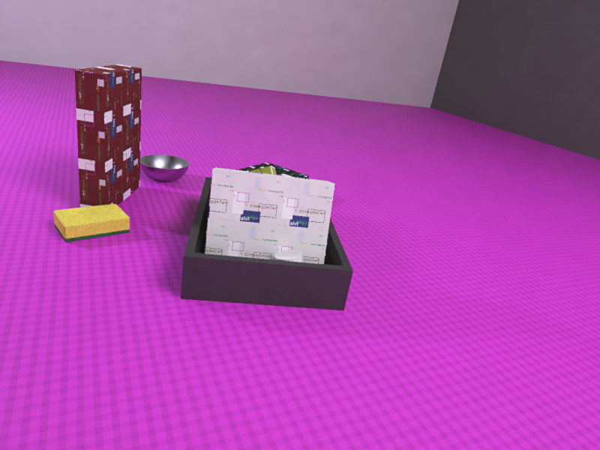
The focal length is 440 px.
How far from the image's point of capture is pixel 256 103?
2.576m

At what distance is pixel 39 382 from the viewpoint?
1.606 feet

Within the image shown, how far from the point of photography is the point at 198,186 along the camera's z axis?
114.7 cm

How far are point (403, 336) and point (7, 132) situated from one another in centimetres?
129.1

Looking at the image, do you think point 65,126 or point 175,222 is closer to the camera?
point 175,222

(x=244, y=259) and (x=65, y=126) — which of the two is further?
(x=65, y=126)

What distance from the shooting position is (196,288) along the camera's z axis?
2.207 ft

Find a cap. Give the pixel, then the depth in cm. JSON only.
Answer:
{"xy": [289, 256], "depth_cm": 72.1}

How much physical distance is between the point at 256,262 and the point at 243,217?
10.0 cm

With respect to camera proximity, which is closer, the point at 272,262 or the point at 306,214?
the point at 272,262

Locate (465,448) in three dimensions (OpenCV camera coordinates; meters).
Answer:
(0.188, 0.254, 0.499)

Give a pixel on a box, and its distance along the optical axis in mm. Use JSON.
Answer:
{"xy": [108, 133], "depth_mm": 852}

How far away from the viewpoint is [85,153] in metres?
0.852

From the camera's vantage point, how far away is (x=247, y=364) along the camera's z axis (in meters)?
0.568

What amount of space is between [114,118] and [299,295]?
0.516 m

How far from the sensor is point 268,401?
1.697 ft

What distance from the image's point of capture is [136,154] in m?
1.023

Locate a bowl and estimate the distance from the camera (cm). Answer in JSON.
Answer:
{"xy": [163, 163], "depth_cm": 119.2}

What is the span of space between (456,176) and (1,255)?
58.52 inches

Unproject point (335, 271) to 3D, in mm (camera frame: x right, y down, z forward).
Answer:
(56, 72, 686)
